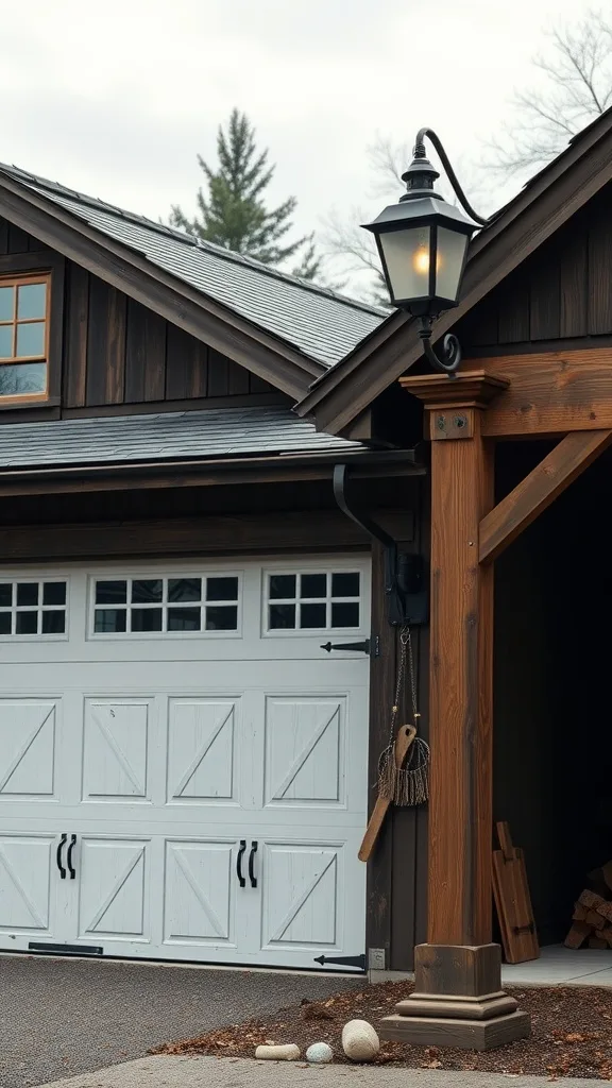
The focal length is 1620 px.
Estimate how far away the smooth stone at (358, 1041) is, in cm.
696.9
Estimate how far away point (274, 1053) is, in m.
7.090
